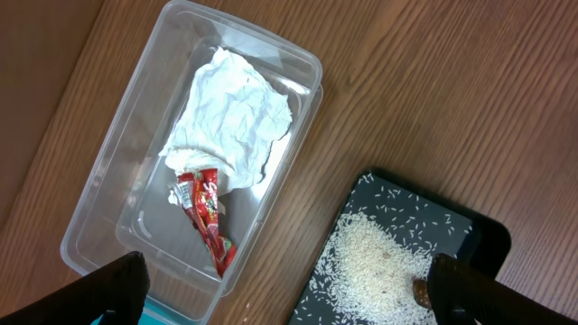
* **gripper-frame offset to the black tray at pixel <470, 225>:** Right 22.6 cm, down 15.1 cm, forward 22.5 cm
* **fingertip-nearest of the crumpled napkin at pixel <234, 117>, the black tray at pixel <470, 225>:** The crumpled napkin
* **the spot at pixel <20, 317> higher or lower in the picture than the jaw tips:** Lower
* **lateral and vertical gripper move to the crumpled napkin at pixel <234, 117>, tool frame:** Left 6.9 cm, down 3.4 cm
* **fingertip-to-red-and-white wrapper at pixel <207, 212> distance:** 27.8 cm
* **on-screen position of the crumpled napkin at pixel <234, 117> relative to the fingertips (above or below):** Above
